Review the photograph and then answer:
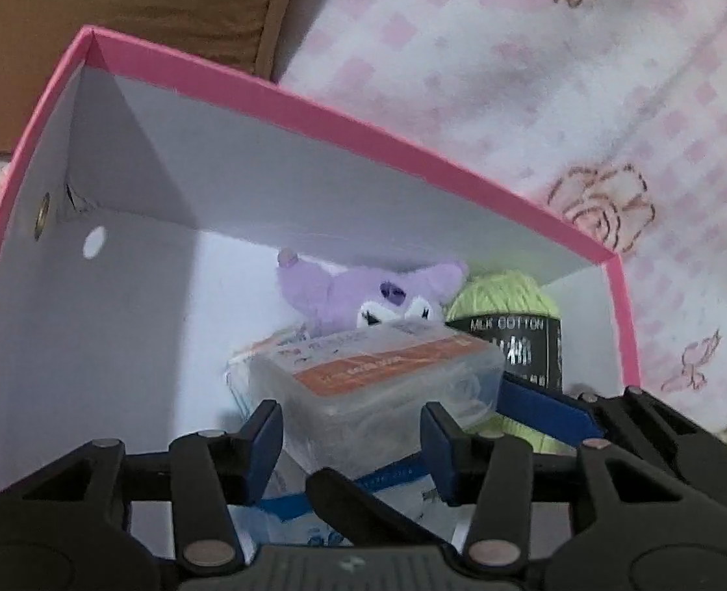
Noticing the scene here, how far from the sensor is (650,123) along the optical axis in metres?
0.223

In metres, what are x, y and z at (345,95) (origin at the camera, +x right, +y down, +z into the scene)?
(-0.008, -0.094, 0.215)

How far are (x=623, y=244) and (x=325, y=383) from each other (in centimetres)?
23.0

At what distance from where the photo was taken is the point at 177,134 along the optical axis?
0.526 feet

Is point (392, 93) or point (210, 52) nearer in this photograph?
point (210, 52)

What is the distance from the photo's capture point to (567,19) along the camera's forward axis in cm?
17.9

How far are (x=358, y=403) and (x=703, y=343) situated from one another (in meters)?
0.356

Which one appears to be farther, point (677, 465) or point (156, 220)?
point (156, 220)

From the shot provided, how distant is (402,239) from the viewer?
0.236 meters

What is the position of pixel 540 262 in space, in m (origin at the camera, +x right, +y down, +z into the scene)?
(0.099, -0.019, 0.259)

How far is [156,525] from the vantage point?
178mm

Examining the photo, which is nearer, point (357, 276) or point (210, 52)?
point (210, 52)

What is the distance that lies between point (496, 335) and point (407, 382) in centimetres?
9.7

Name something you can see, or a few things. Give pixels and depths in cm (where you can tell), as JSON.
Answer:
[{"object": "pink cardboard box", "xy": [340, 130], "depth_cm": 16.4}, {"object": "clear plastic box", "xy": [375, 384]}]

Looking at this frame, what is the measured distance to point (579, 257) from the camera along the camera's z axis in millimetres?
255

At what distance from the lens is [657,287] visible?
1.018 feet

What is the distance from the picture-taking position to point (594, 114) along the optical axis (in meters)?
0.217

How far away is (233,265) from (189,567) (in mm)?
192
